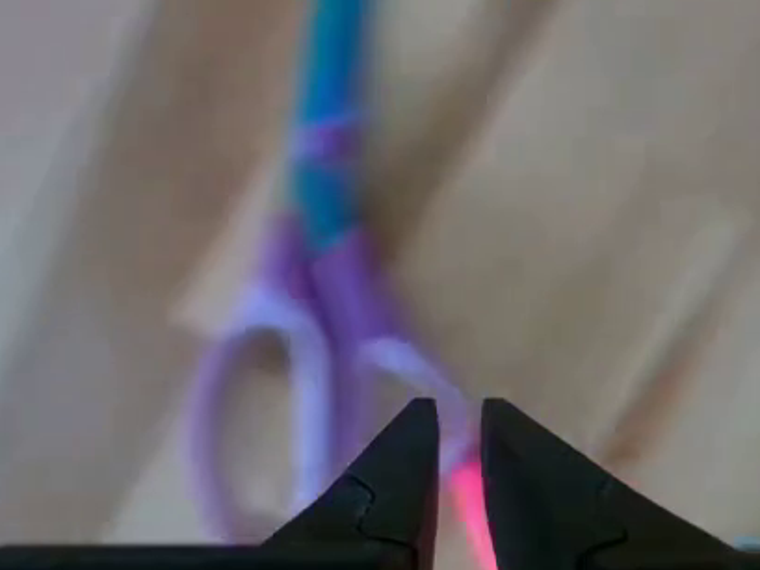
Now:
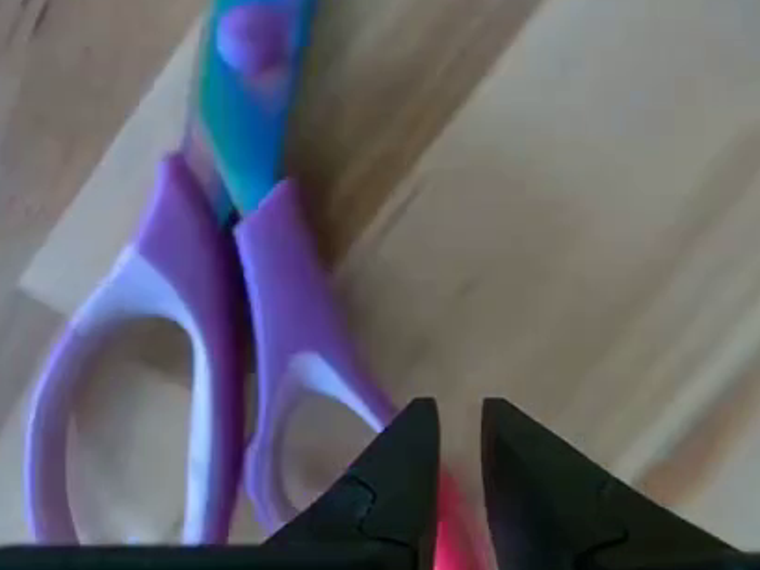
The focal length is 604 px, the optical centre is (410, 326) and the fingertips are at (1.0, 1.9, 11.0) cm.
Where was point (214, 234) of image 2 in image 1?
[305, 266]
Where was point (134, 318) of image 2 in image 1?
[257, 332]
